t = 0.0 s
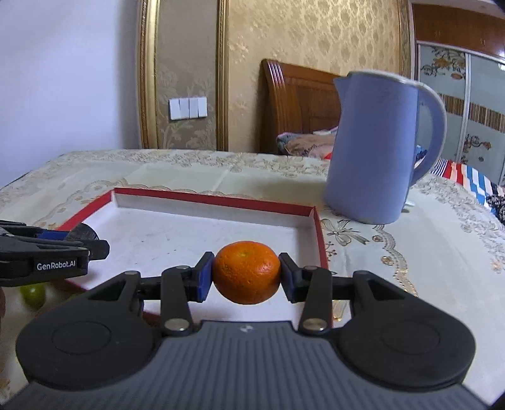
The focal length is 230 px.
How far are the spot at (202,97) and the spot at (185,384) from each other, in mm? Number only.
1066

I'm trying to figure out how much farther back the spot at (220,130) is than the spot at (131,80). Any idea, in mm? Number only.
244

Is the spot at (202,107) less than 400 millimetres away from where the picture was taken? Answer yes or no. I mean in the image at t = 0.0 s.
No

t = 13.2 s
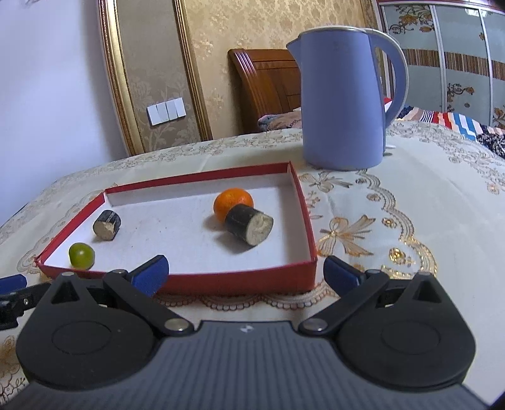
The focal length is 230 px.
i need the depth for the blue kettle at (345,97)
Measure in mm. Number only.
302

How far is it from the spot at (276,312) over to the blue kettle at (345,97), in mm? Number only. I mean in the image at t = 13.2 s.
301

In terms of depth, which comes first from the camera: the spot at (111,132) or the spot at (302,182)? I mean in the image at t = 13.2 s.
spot at (302,182)

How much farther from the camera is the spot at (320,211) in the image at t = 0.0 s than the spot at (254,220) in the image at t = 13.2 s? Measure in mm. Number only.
143

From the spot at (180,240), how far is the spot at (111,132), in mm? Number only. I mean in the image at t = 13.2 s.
906

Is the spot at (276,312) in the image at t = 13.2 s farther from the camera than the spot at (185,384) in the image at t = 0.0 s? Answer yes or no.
Yes

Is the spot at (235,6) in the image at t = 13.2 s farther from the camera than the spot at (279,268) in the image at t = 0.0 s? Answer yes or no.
Yes

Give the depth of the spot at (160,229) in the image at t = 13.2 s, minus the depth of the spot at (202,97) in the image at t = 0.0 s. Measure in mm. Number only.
-683

